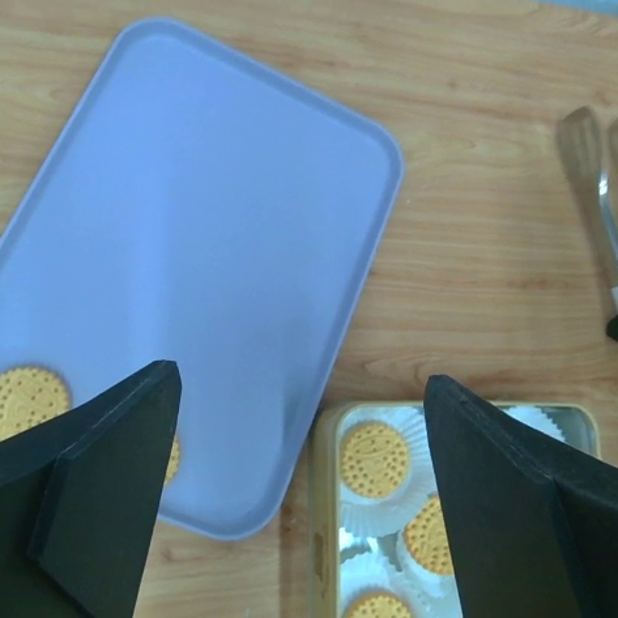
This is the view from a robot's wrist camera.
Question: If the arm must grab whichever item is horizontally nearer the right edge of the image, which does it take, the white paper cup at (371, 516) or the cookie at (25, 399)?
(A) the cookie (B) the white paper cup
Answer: (B) the white paper cup

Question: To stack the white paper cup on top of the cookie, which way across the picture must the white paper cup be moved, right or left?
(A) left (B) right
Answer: (A) left

